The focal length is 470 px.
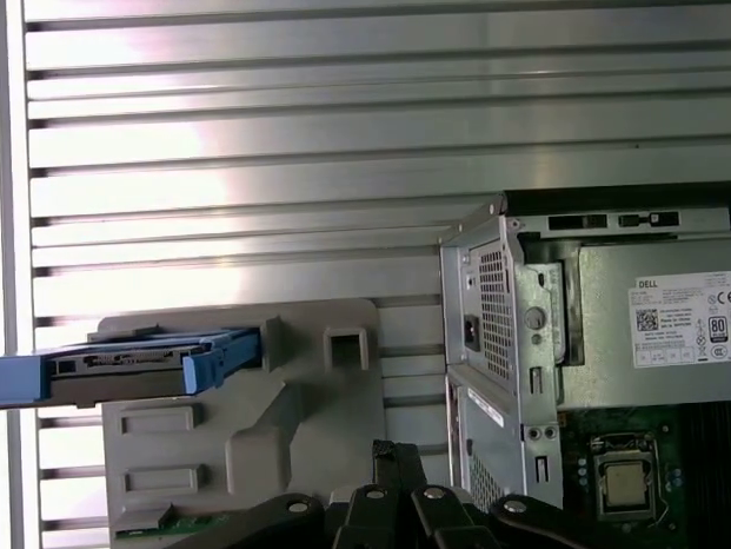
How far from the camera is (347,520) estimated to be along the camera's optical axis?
0.316ft

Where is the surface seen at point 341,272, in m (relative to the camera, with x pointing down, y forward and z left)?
(-0.001, 0.373, 0.019)

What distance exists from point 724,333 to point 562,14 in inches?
11.66

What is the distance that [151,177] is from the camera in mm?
374

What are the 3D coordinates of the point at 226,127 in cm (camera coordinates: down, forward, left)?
(-11.8, 37.6, 11.2)

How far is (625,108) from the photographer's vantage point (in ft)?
1.253

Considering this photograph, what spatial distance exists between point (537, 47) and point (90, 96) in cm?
36.8

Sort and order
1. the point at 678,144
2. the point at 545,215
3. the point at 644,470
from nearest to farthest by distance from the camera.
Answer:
the point at 545,215 < the point at 644,470 < the point at 678,144

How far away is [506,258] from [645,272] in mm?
70

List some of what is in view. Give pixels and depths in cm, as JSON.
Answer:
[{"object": "disk", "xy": [115, 369], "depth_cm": 21.4}, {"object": "holder", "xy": [310, 401], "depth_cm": 36.2}]

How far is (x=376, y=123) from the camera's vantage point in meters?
0.378

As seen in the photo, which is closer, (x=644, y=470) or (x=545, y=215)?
(x=545, y=215)

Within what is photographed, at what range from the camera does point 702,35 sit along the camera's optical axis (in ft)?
1.262

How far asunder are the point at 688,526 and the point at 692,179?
0.899 ft

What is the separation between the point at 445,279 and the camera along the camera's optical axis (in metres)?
0.364

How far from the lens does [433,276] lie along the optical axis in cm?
37.4

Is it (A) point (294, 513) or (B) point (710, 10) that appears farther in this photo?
(B) point (710, 10)

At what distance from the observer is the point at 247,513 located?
3.90 inches
